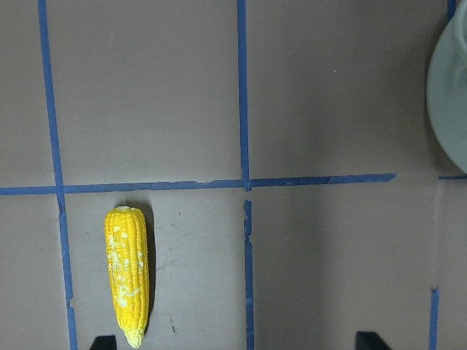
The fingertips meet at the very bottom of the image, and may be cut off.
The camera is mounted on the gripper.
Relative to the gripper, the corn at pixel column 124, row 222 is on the left.
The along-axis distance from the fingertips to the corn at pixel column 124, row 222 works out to 0.30 meters.
